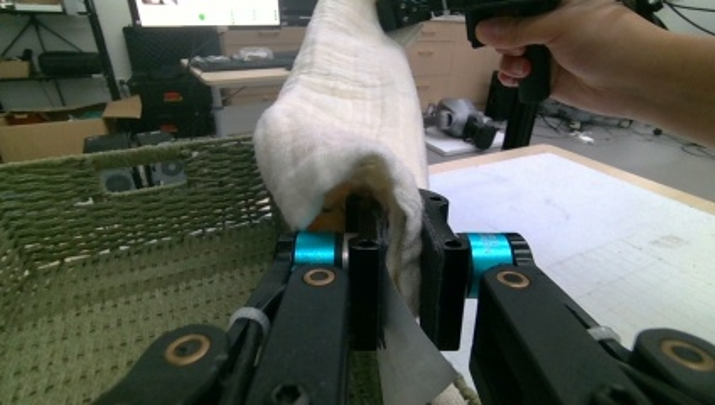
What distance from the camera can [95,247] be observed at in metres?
0.39

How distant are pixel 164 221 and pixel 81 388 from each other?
186mm

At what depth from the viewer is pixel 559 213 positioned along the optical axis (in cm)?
52.3

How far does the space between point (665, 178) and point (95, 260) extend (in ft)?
9.44

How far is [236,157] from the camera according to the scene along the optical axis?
0.41 meters

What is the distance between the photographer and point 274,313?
0.232 ft

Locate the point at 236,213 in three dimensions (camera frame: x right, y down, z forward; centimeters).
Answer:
(-14.6, 1.3, 44.3)

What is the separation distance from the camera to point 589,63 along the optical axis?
24.2 centimetres

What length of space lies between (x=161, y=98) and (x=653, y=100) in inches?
111.45

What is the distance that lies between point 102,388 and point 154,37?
2.78 m

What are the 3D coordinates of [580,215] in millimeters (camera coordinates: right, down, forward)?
(319, 18, 521)

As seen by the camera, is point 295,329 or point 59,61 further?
point 59,61

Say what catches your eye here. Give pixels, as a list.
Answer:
- towel (354, 108)

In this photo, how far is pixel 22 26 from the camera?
2312mm

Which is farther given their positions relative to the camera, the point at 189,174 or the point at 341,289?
the point at 189,174

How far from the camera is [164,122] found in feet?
8.55

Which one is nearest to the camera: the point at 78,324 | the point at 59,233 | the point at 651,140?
the point at 78,324

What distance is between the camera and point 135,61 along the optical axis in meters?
2.50
